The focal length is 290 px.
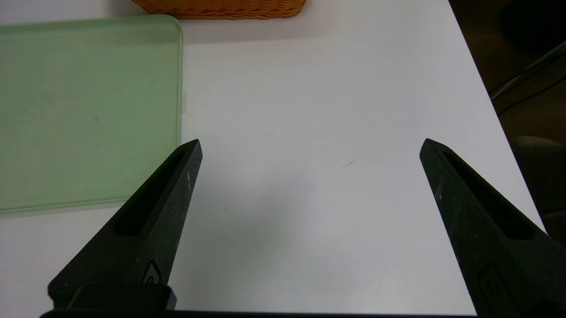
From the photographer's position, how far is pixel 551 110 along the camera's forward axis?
1369 millimetres

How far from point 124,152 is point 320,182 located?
23.5cm

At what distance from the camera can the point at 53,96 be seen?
0.36 metres

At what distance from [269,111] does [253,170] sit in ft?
0.27

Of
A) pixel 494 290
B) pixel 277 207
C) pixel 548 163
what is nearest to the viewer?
pixel 494 290

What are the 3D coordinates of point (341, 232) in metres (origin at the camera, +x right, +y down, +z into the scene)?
(0.061, 0.078, 0.311)

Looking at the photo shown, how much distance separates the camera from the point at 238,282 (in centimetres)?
29.2

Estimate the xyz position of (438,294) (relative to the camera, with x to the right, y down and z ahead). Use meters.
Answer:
(0.156, 0.137, 0.290)

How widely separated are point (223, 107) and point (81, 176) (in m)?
0.18

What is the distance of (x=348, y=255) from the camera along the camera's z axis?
0.30 m

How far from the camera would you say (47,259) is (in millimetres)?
296

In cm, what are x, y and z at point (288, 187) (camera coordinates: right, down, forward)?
(0.4, 3.0, 32.8)

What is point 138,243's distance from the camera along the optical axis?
71mm

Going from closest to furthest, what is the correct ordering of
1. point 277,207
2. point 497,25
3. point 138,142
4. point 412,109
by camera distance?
point 277,207 → point 138,142 → point 412,109 → point 497,25

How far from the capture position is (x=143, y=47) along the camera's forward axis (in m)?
0.40

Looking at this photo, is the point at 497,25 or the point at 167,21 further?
the point at 497,25

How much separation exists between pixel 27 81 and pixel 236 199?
1.052 feet

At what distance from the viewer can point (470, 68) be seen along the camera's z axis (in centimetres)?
39.4

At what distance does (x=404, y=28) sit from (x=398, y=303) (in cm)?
36.8

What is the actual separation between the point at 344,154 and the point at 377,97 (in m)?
0.10

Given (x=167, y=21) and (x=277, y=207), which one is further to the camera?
(x=167, y=21)

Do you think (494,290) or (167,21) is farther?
(167,21)

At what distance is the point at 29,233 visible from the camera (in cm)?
30.5
